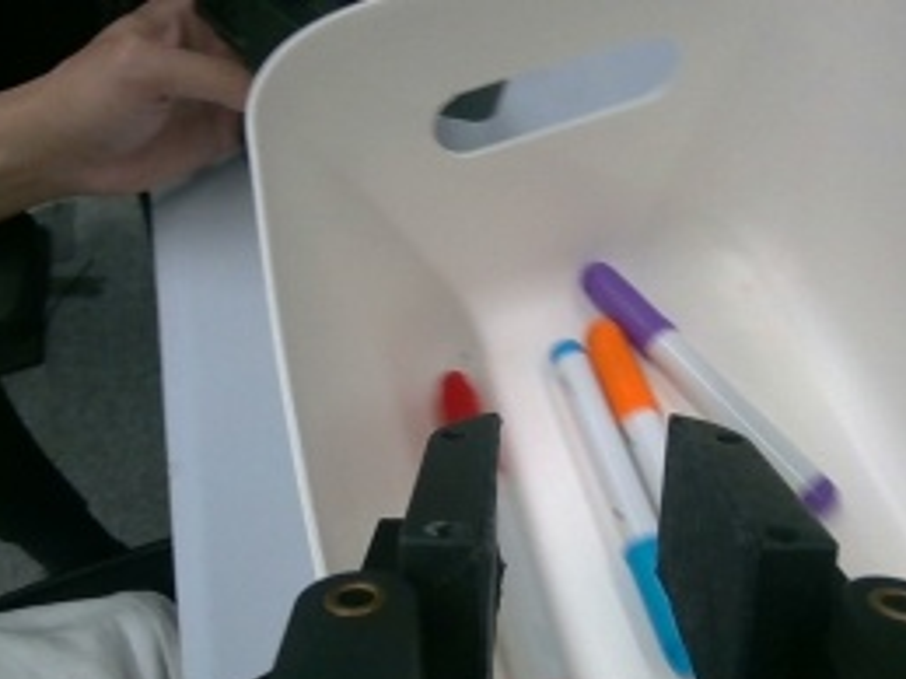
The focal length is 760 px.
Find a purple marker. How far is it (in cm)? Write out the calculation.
Location: (613, 292)
Opposite edges: (587, 270), (831, 510)
Apparent size = √((831 − 587)² + (510 − 270)²) = 342 px
True size ≈ 13.2 cm
Distance from the camera = focal length × true size / apparent size = 760 × 13.2 / 342 = 29.3 cm
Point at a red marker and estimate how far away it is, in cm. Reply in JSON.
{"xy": [529, 642], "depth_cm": 25.4}
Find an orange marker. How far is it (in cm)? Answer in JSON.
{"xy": [613, 358], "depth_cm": 29.4}
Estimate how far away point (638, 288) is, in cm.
32.0
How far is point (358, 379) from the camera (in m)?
0.220
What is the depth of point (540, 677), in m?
0.249
